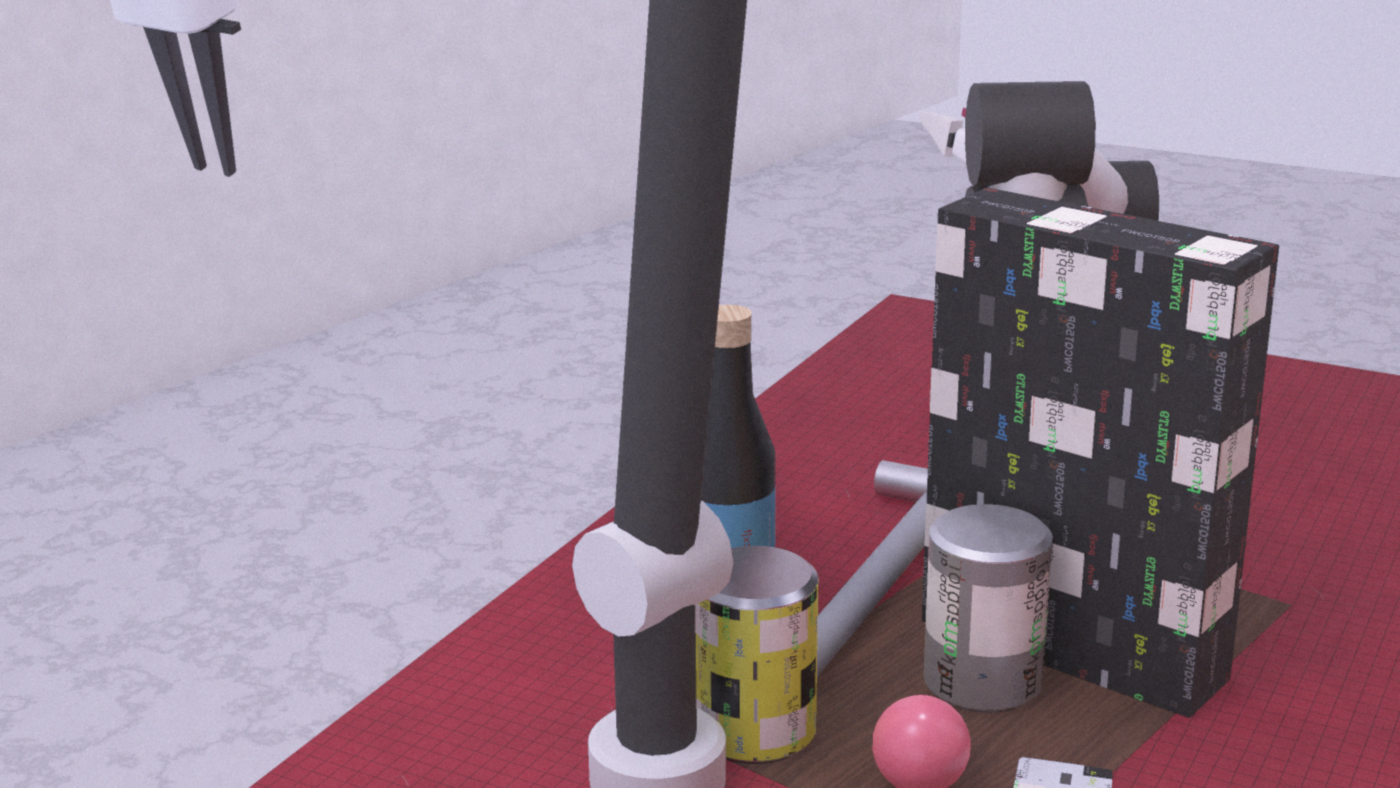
Q1. Distance from the ball at pixel column 921, row 743 to the can at pixel column 987, row 607?
A1. 11.3 centimetres

Q2. Now determine: the ball at pixel column 921, row 743 or the spot at pixel column 54, row 266, which is farther from the camera?
A2. The spot at pixel column 54, row 266

Q3. Please tell me the depth of the can at pixel column 987, row 607 as seen from the camera.
A3. 111.4 centimetres

Q4. For this image, is the camera closer to the spot at pixel column 865, row 196 or not, when compared with the spot at pixel column 647, row 460? Yes or no?
A4. No

